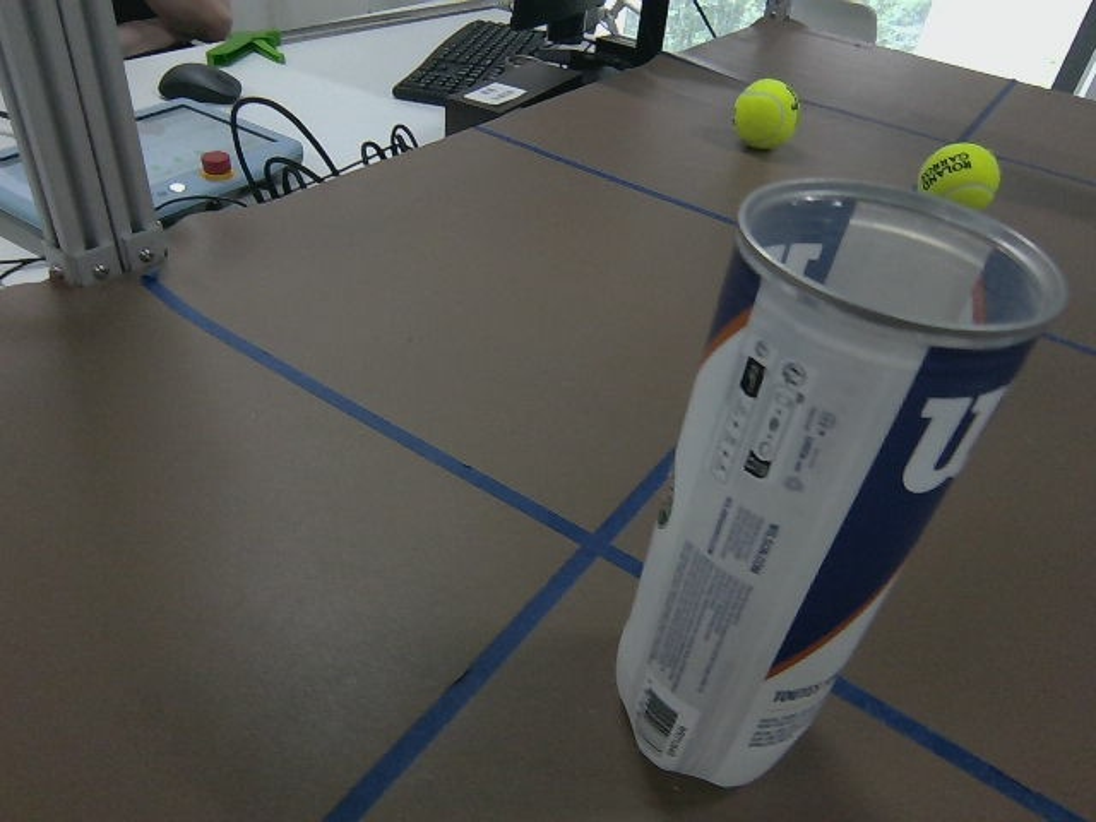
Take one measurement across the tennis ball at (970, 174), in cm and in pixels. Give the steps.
True span ≈ 6.7 cm
Endpoints: (925, 159), (999, 184)
Span in pixels = √((999 - 925)² + (184 - 159)²) = 78 px
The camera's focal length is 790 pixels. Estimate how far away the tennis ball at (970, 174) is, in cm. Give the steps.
Distance = focal length × true span / span in pixels = 790 × 6.7 / 78 = 67.9 cm
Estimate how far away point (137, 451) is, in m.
0.41
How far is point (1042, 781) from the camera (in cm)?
31.3
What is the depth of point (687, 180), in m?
0.75
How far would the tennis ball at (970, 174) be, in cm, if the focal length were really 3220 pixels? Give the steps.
Distance = focal length × true span / span in pixels = 3220 × 6.7 / 78 = 276.6 cm
